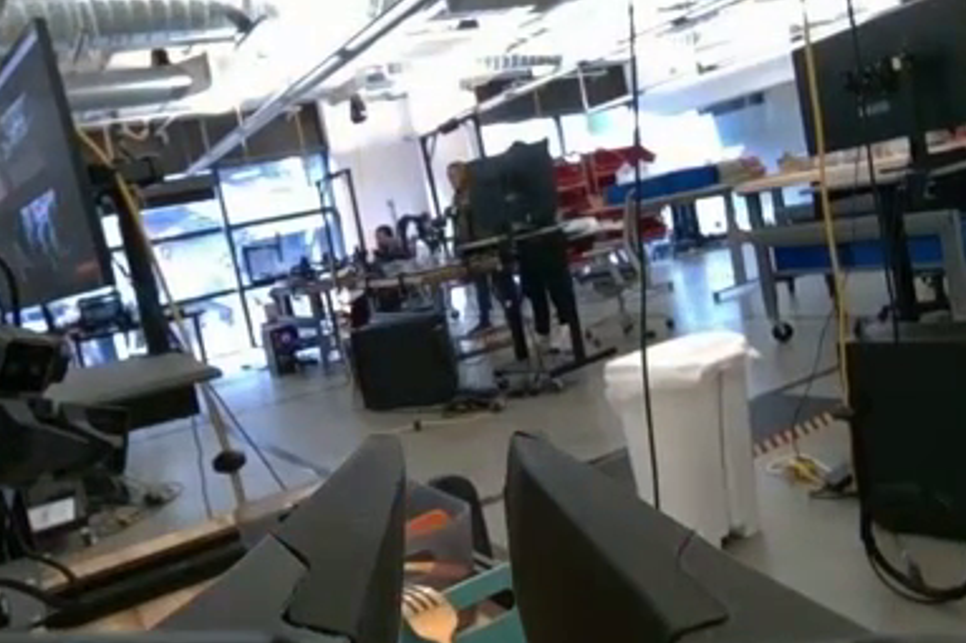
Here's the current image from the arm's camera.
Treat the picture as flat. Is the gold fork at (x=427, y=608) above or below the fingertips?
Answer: below
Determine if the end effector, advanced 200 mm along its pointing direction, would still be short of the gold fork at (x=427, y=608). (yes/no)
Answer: yes
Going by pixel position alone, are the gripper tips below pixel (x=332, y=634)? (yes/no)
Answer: no
